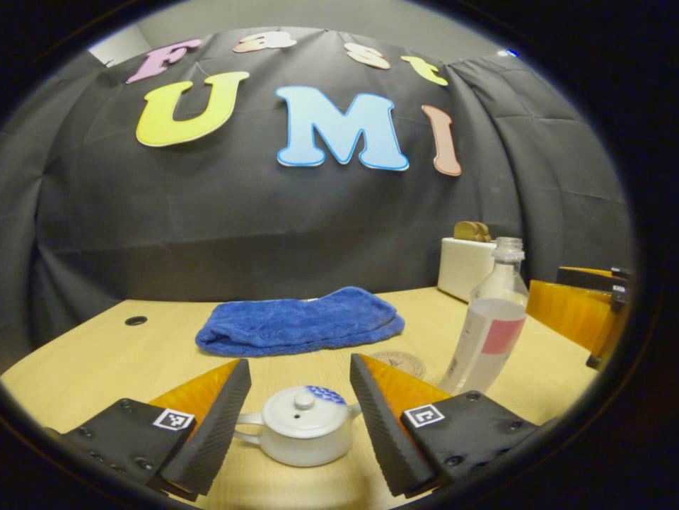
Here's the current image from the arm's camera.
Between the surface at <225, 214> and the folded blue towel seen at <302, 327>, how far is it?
Estimated: 36.4 cm.
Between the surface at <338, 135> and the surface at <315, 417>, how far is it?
Estimated: 66.0 cm.
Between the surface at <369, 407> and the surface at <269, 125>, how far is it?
Estimated: 66.4 cm.
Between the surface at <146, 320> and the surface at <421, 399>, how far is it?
Estimated: 55.4 cm.
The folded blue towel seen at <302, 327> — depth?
36.2 cm or so.
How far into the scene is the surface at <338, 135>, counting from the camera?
Depth: 55.0 cm.
